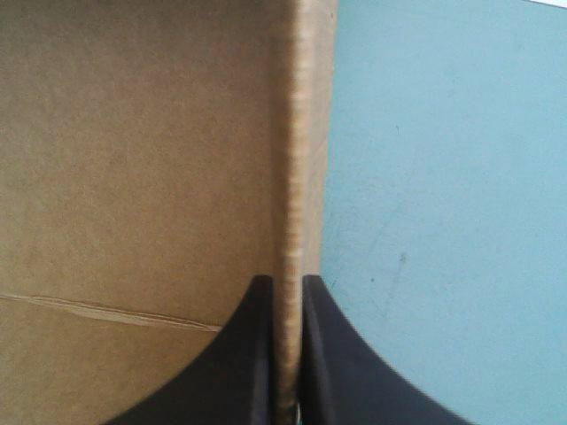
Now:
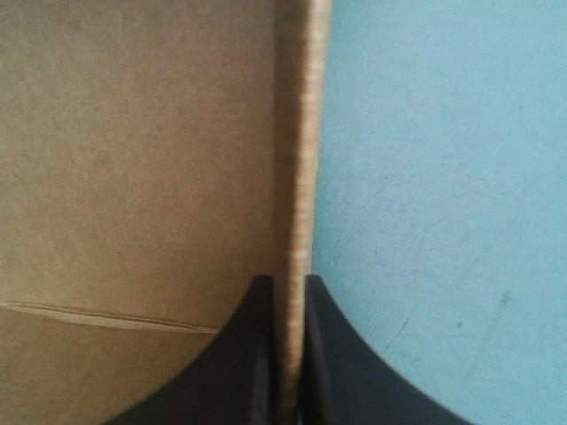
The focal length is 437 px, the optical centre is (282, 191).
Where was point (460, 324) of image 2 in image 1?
[373, 280]
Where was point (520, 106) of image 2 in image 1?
[397, 127]
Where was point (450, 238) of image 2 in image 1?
[359, 220]
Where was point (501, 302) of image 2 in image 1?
[400, 260]
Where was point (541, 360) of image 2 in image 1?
[434, 299]
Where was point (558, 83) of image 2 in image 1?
[421, 109]
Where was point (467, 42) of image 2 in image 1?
[356, 89]
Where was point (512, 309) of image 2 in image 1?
[408, 264]
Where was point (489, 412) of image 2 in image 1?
[401, 341]
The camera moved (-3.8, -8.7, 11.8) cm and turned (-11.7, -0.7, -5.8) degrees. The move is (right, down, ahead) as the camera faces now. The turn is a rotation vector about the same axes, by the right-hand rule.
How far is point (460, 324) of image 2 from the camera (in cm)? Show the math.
Same point in image 1: (373, 280)
Lens distortion: small
Corrected for the turn = (373, 280) rotated by (11.7, 0.7, 5.8) degrees = (372, 199)
Shift in y = 199 − 324 = -125 px
Pixels from centre = 199 − 191 = 8 px
Depth = (focal length × move down − pixels from centre × move ahead) / shift = (437 × (-8.7) − 8 × 11.8) / (-125) = (-3801.9 − 94.4) / (-125) = -3896.3 / (-125) = 31.2 cm
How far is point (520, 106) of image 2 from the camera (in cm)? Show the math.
Same point in image 1: (397, 127)
Lens distortion: small
Corrected for the turn = (397, 127) rotated by (11.7, 0.7, 5.8) degrees = (420, 45)
Shift in x = 420 − 520 = -100 px
Pixels from centre = 420 − 282 = 138 px
Depth = (focal length × move right − pixels from centre × move ahead) / shift = (437 × (-3.8) − 138 × 11.8) / (-100) = (-1660.6 − 1628.4) / (-100) = -3289 / (-100) = 32.9 cm
